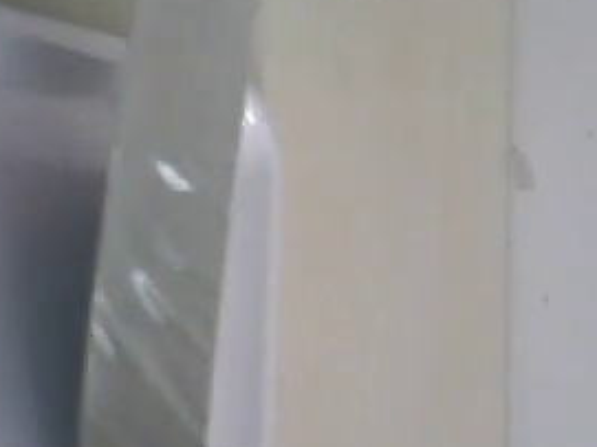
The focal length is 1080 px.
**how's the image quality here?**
It's soft and blurry, with little fine detail.

**The spot at 157,280: less than 1.9 in from camera? (yes/no)**
no

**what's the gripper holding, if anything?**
can't tell, no gripper fingers in view

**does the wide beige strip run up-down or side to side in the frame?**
up-down

